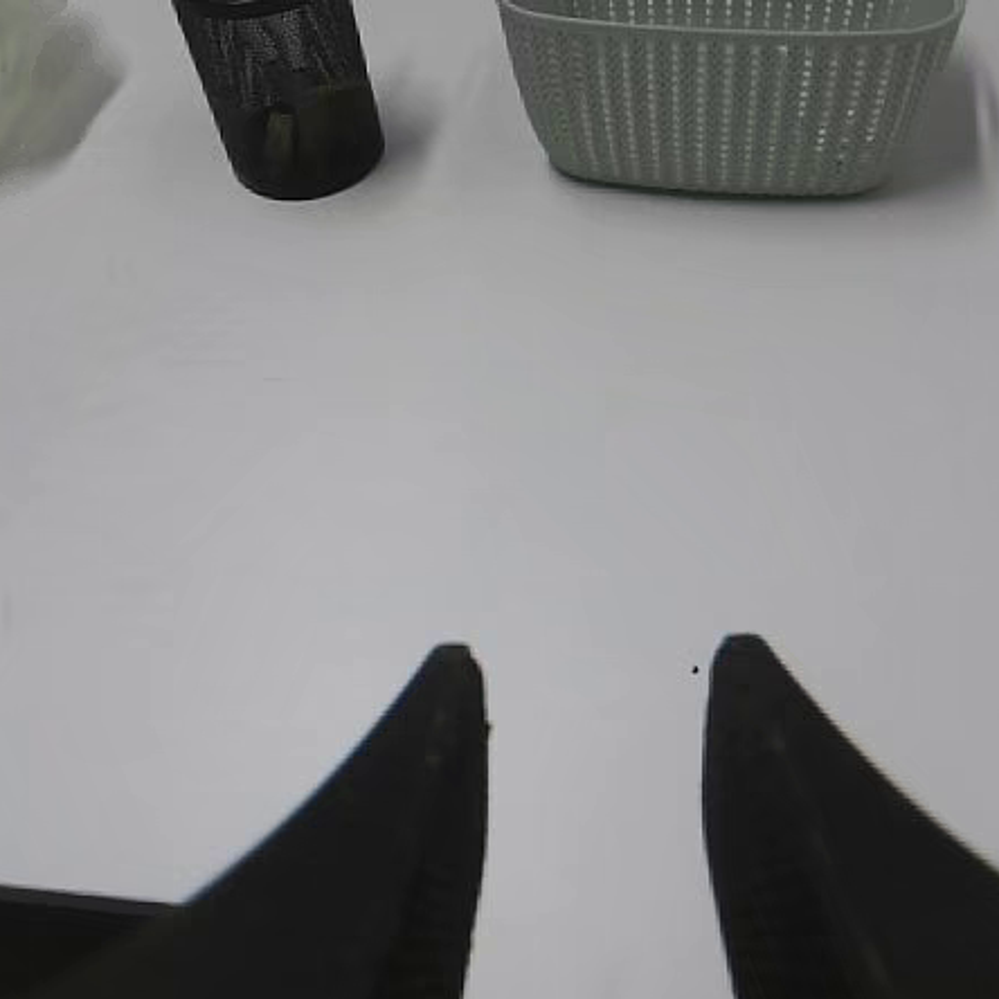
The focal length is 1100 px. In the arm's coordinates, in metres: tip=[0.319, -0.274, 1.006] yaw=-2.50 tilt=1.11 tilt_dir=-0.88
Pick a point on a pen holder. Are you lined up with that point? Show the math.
Pen holder: at (277, 61)
Spot straight below the gripper: below the image
Offset right in the image ≈ -0.143 m
Offset up in the image ≈ 0.397 m
Image right, in the arm's axes = (cos(yaw), sin(yaw)) = (cos(-2.50), sin(-2.50)) = (-0.801, -0.598)
Image up, in the arm's axes = (-sin(yaw), cos(yaw)) = (0.598, -0.801)
Move = offset right · image right + offset up · image up = -0.143 · (-0.801, -0.598) + 0.397 · (0.598, -0.801) = (0.352, -0.232) m
New position = tip + move = (0.319, -0.274) + (0.352, -0.232) = (0.671, -0.506) m
Length of the move = √(0.352² + (-0.232)²) = 0.422 m
Lined up (within 0.02 m)? 0.422 ≥ 0.02, so no
